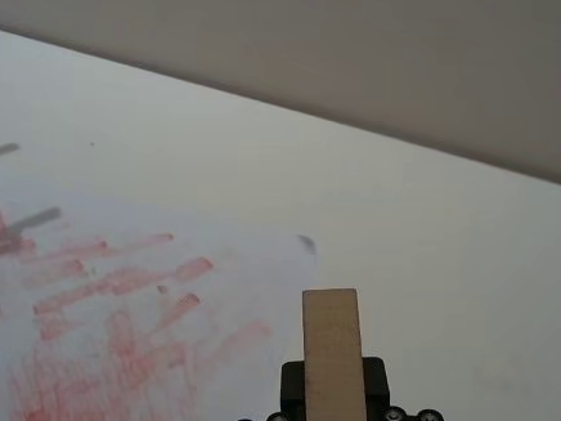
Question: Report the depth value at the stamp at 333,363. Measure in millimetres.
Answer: 153 mm

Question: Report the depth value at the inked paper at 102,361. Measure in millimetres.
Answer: 265 mm

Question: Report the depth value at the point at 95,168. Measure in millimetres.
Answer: 371 mm

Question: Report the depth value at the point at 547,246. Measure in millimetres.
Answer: 309 mm

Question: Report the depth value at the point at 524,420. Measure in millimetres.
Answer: 233 mm

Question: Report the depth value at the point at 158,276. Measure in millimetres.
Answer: 305 mm

